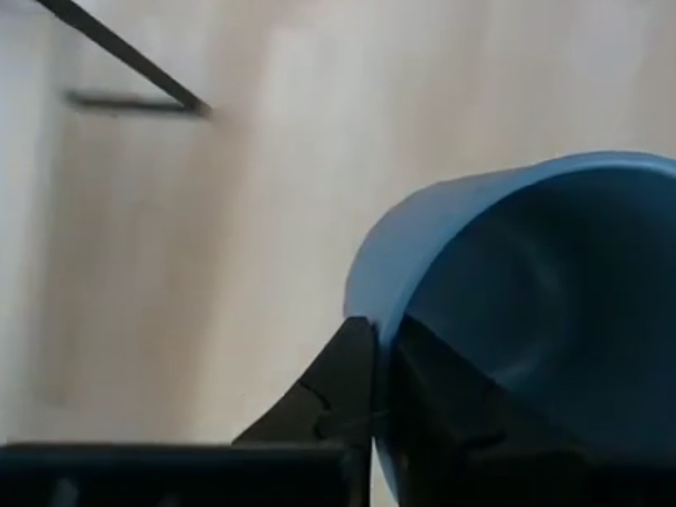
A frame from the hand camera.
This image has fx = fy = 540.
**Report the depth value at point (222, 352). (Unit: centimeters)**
35.8 cm

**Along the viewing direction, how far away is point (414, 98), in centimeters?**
34.6 cm

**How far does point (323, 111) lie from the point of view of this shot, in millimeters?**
355 mm

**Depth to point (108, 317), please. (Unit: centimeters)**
37.2 cm

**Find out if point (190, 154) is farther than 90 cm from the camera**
no

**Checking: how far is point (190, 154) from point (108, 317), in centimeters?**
12.9 cm

